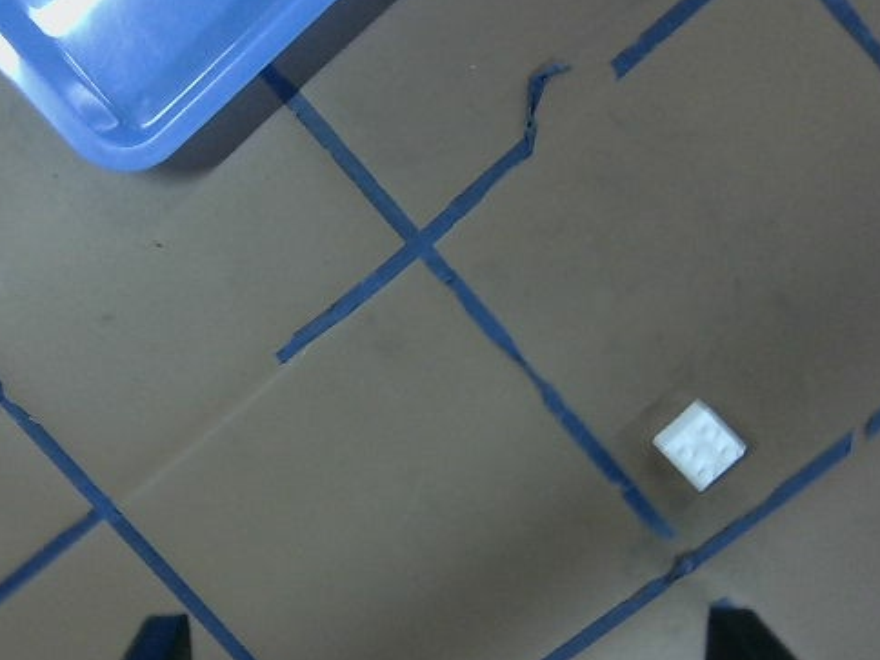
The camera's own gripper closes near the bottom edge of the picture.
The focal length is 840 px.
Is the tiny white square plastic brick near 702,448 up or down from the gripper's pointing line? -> In the tool frame, pointing straight at the tiny white square plastic brick near 702,448 requires the gripper to move down.
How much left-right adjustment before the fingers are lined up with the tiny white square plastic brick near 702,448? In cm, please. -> Maybe 16.1 cm right.
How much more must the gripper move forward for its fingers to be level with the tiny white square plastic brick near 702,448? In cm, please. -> The tiny white square plastic brick near 702,448 is 29.3 cm ahead.
